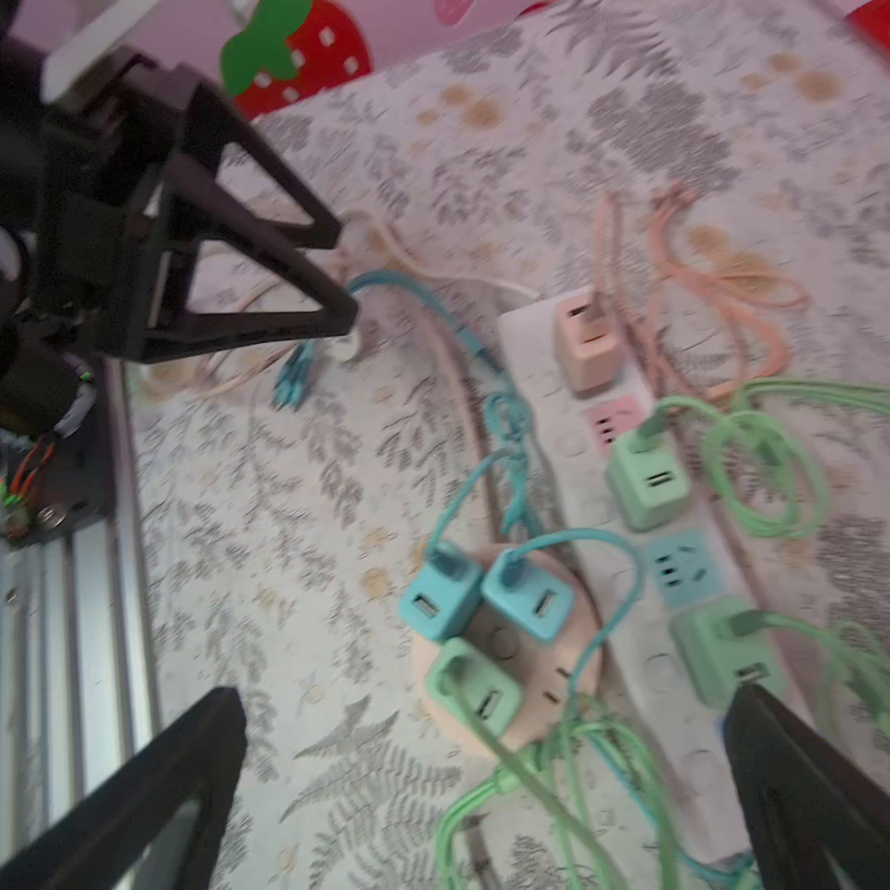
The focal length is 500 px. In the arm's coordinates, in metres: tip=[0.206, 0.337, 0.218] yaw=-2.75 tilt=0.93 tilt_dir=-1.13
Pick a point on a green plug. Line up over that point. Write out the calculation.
Green plug: pixel (476, 694)
Going straight down, the gripper lands at: (501, 708)
Error right in the picture ≈ -0.011 m
Error up in the picture ≈ 0.006 m
Picture right, in the arm's axes = (cos(yaw), sin(yaw)) = (cos(-2.75), sin(-2.75)) = (-0.924, -0.382)
Picture up, in the arm's axes = (-sin(yaw), cos(yaw)) = (0.382, -0.924)
Move = error right · picture right + error up · picture up = -0.011 · (-0.924, -0.382) + 0.006 · (0.382, -0.924) = (0.012, -0.001) m
Target = tip + move = (0.206, 0.337) + (0.012, -0.001) = (0.218, 0.336) m
Distance to move = √(0.012² + (-0.001)²) = 0.012 m
Already lined up (within 0.02 m)? 0.012 < 0.02, so yes
